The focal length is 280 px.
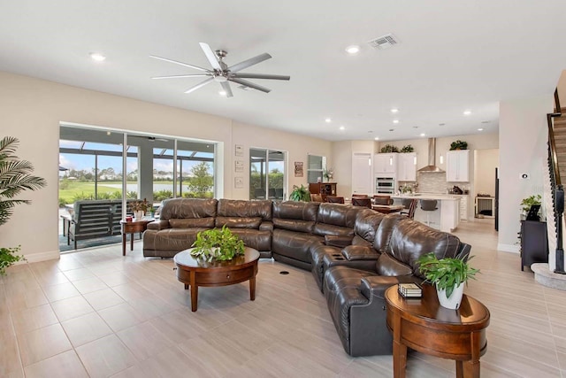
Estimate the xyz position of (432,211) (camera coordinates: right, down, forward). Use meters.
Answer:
(4.23, 0.62, 7.89)

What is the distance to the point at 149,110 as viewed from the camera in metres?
6.10

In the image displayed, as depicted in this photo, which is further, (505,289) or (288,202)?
(288,202)

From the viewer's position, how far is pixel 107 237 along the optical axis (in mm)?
5973

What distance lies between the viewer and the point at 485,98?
5531mm

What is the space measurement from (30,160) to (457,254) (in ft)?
20.2

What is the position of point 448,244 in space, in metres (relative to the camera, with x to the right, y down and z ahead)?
(1.34, 0.45, 2.27)

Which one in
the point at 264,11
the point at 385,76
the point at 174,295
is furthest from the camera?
the point at 385,76

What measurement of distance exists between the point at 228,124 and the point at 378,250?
570cm

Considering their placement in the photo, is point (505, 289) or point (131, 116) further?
point (131, 116)

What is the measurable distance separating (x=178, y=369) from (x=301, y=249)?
255 centimetres

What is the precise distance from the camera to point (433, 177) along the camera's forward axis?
34.4 feet

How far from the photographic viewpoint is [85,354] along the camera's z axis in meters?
2.26

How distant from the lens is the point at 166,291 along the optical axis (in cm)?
353

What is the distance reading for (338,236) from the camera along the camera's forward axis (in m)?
4.17

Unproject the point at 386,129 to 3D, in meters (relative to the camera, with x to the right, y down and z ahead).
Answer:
(3.34, -1.90, 8.98)

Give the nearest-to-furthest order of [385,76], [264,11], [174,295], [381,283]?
1. [381,283]
2. [264,11]
3. [174,295]
4. [385,76]

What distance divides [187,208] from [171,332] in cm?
327

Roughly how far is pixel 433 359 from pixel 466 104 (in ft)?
18.5

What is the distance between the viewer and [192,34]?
320cm

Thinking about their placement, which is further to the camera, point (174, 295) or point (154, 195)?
point (154, 195)

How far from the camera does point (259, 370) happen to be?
2.08m

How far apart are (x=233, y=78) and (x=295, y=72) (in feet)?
3.86
